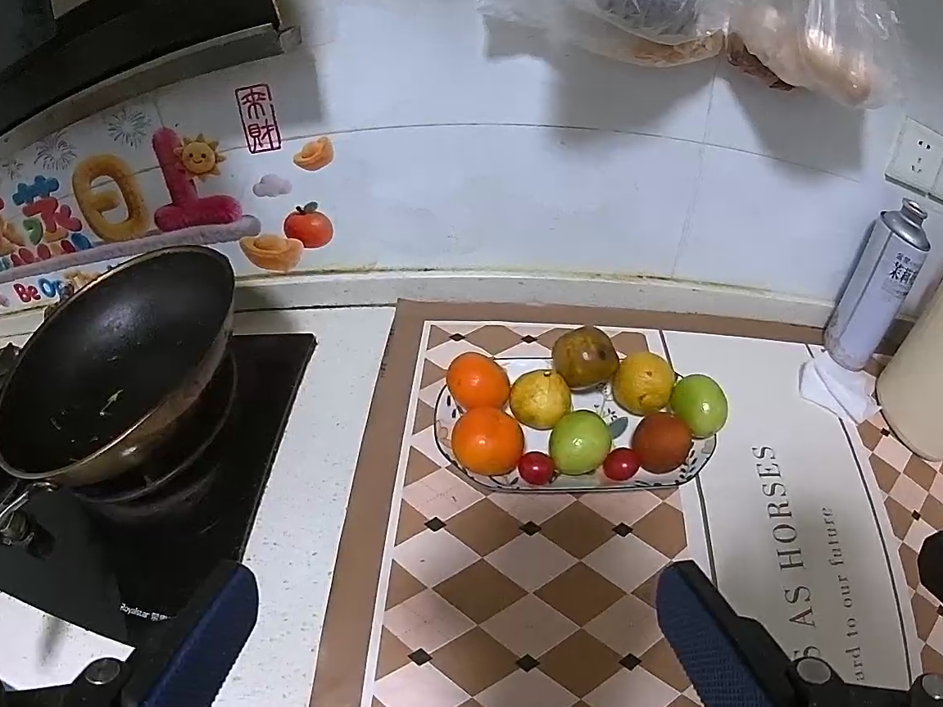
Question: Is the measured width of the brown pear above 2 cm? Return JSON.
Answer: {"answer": true}

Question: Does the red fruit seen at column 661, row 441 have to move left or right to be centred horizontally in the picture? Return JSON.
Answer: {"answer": "left"}

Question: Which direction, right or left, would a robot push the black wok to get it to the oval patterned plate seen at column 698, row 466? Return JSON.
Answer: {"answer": "right"}

